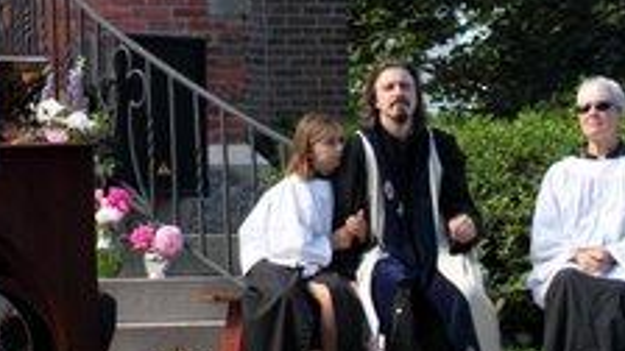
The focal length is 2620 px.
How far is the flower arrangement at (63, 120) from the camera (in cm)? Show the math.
Endpoints: (32, 120), (103, 120)
True size ≈ 29.3 cm
Apparent size = 103 − 32 = 71 px
Distance from the camera = focal length × true size ÷ apparent size = 2620 × 29.3 ÷ 71 = 1081.2 cm
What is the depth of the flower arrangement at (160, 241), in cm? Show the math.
Endpoints: (128, 241), (184, 241)
True size ≈ 25.1 cm
Apparent size = 184 − 128 = 56 px
Distance from the camera = focal length × true size ÷ apparent size = 2620 × 25.1 ÷ 56 = 1174.3 cm
